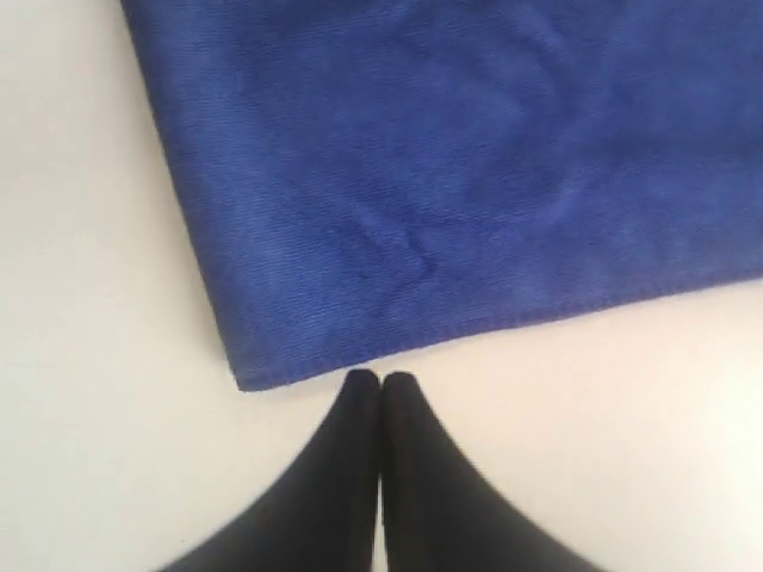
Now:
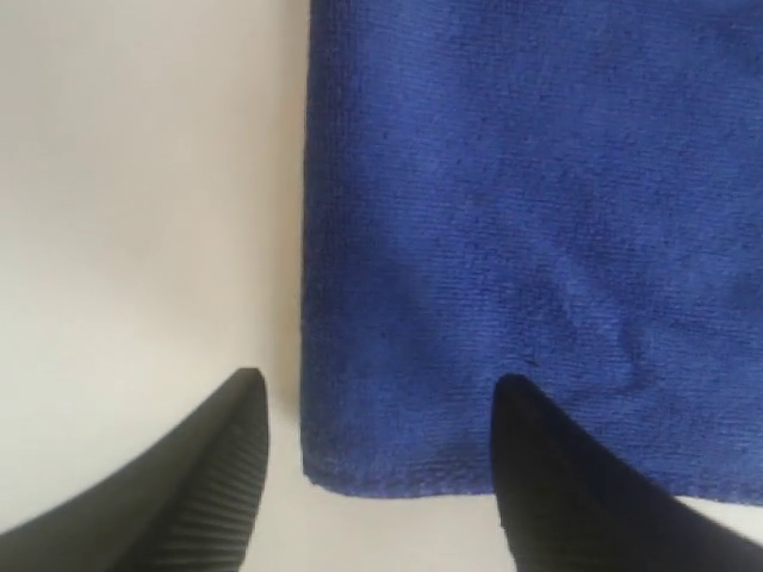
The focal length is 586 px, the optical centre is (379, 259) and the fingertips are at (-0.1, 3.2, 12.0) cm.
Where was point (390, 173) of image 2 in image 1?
[228, 184]
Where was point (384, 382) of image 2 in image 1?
[266, 312]
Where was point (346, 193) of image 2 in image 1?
[204, 203]
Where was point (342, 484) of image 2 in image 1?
[260, 383]
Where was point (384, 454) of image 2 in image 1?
[280, 356]
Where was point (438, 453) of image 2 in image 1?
[317, 347]
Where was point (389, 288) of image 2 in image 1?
[252, 254]
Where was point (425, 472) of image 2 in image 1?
[310, 361]
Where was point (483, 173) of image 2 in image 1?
[289, 167]
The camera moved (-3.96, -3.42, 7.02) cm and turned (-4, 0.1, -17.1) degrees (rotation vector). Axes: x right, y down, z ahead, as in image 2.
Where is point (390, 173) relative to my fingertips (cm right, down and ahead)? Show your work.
Same point in image 1: (228, 184)
Lens distortion: small
With the camera's turn undone = (228, 184) rotated by (4, -0.1, 17.1) degrees = (260, 100)
Parallax in x = 260 - 390 = -130 px
Pixels from centre = 260 - 379 = -119 px
Depth = (focal length * move right - pixels from centre * move ahead) / parallax = (586 * (-3.96) - (-119) * 7.02) / (-130) = (-2320.56 - (-835.38)) / (-130) = -1485.18 / (-130) = 11.4 cm
Right of the camera = (x - centre x) * depth / focal length = (390 - 379) * 11.4 / 586 = 0.2 cm
Down from the camera = (y - centre y) * depth / focal length = (173 - 259) * 11.4 / 586 = -1.7 cm
From the fingertips = (right, down, depth) - fingertips = (0.2, -1.7, 11.4) - (-0.1, 3.2, 12.0) = (0.3, -4.9, -0.6) cm
Between the fingers? no
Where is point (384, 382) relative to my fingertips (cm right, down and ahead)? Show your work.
Same point in image 1: (266, 312)
Lens distortion: small
With the camera's turn undone = (266, 312) rotated by (4, -0.1, 17.1) degrees = (261, 236)
Parallax in y = 236 - 382 = -146 px
Pixels from centre = 236 - 259 = -23 px
Depth = (focal length * move down - pixels from centre * move ahead) / parallax = (586 * (-3.42) - (-23) * 7.02) / (-146) = (-2004.12 - (-161.46)) / (-146) = -1842.66 / (-146) = 12.6 cm
Right of the camera = (x - centre x) * depth / focal length = (384 - 379) * 12.6 / 586 = 0.1 cm
Down from the camera = (y - centre y) * depth / focal length = (382 - 259) * 12.6 / 586 = 2.6 cm
From the fingertips = (right, down, depth) - fingertips = (0.1, 2.6, 12.6) - (-0.1, 3.2, 12.0) = (0.2, -0.6, 0.6) cm
Between the fingers? maybe
